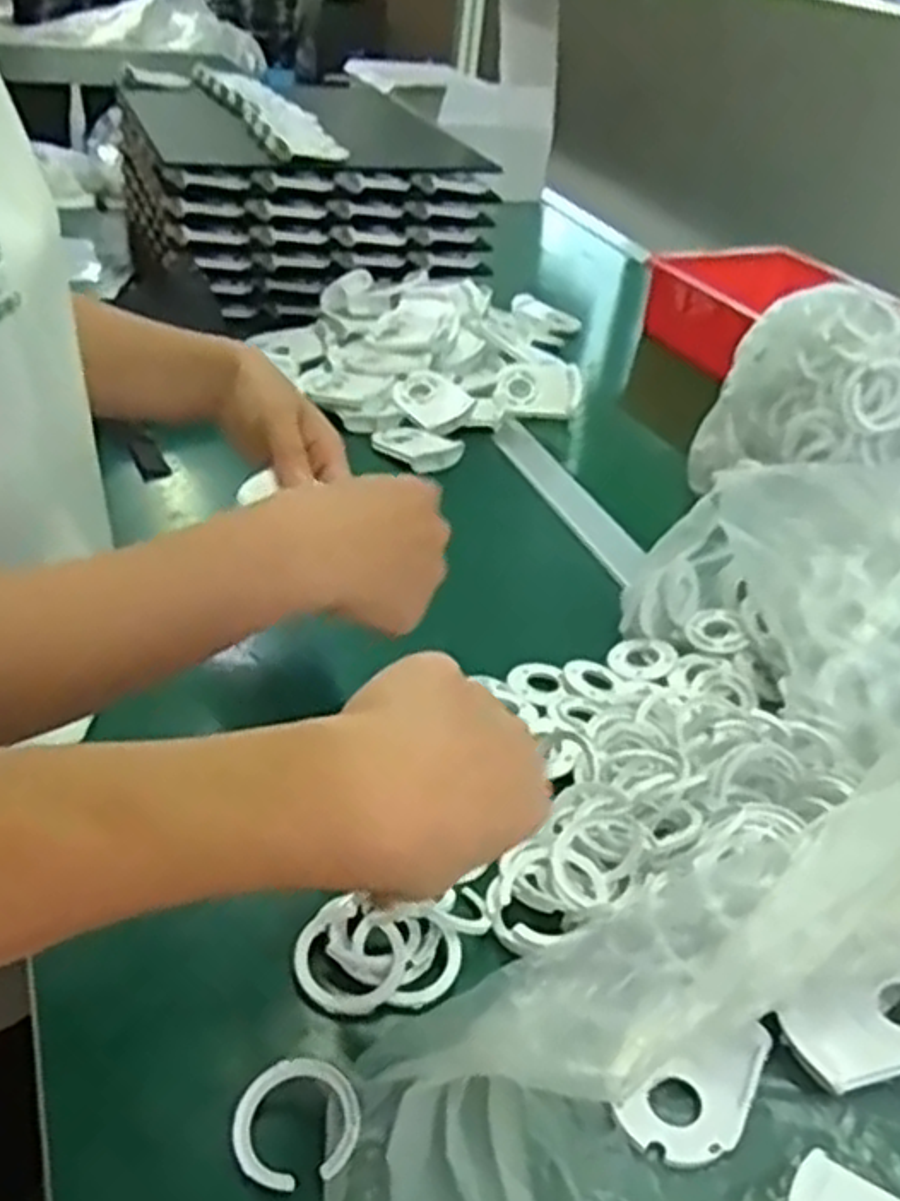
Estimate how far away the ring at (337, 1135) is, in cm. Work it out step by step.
Edge pixels: (293, 1057), (293, 1194)
Physical size ~ 5.5 cm
Apparent size = 1194 - 1057 = 137 px
Focal length ~ 1060 px
Depth = focal length * physical size / apparent size = 1060 * 5.5 / 137 = 42.6 cm
